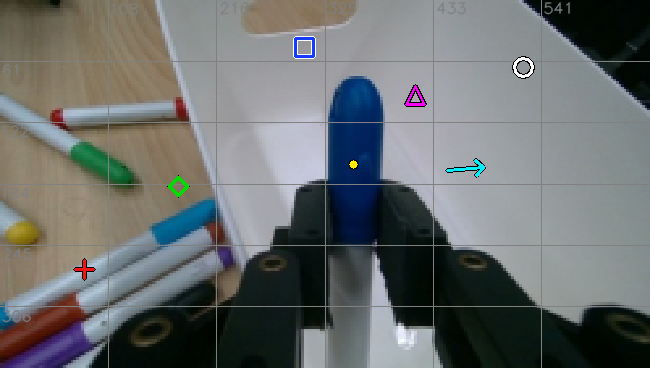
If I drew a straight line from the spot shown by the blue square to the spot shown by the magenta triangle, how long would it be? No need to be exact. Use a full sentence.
Measured point to point, the spot shown by the blue square and the spot shown by the magenta triangle are 9 cm apart.
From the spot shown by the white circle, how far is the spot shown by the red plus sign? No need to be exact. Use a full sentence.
The distance of the spot shown by the white circle from the spot shown by the red plus sign is about 28 cm.
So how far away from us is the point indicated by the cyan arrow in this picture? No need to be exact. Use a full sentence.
Relative to the camera, the point indicated by the cyan arrow sits at a depth of 23 cm.
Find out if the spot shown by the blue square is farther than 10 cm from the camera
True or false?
True
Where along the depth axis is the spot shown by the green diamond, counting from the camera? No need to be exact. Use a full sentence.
From the viewpoint of this photo, the spot shown by the green diamond is 25 cm away.
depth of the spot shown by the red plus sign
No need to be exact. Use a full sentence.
The z-distance from the camera to the spot shown by the red plus sign is 20 cm.
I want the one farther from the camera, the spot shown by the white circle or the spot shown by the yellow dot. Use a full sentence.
In this photo, of the spot shown by the white circle and the spot shown by the yellow dot, the more distant one is the spot shown by the white circle.
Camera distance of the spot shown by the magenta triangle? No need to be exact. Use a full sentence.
In camera coordinates, the spot shown by the magenta triangle has a depth of 27 cm.
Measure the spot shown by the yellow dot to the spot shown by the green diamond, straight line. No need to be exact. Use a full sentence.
The segment joining the spot shown by the yellow dot and the spot shown by the green diamond has a length of 20 cm.
